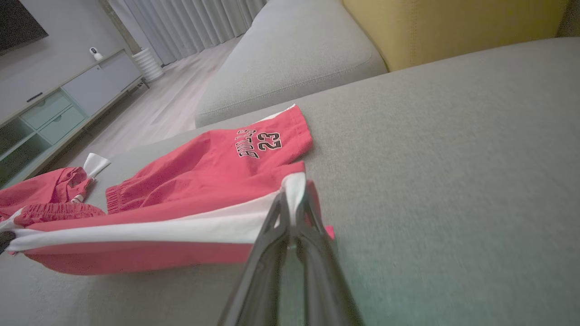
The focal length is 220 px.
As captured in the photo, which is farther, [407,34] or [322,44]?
[322,44]

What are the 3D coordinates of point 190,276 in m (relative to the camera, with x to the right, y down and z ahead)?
(-0.098, 0.094, 0.217)

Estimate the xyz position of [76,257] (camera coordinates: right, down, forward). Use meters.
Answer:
(-0.183, 0.066, 0.184)

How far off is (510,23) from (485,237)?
0.492 metres

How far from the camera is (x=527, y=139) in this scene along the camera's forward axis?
7.71 inches

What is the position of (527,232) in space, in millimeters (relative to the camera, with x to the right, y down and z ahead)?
(168, 37, 150)

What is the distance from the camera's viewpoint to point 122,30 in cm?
271.6

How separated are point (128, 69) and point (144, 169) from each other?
3085 mm

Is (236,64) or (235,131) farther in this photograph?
(236,64)

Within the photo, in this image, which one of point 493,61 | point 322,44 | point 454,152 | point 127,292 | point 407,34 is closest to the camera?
point 454,152

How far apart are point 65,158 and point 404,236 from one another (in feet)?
9.310

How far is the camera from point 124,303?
0.225 meters

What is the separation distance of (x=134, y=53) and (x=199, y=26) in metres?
1.011

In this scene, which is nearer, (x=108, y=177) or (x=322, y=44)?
(x=108, y=177)

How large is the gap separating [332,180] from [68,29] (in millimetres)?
3571

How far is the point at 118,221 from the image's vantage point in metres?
0.163

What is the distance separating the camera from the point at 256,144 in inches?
11.53

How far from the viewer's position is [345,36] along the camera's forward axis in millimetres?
642

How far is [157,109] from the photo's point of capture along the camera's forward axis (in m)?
2.027

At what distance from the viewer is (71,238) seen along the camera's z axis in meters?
0.148

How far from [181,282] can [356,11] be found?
0.987m

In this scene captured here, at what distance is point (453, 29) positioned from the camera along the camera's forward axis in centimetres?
40.8

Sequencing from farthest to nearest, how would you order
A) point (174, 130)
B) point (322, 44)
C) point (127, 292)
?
1. point (174, 130)
2. point (322, 44)
3. point (127, 292)
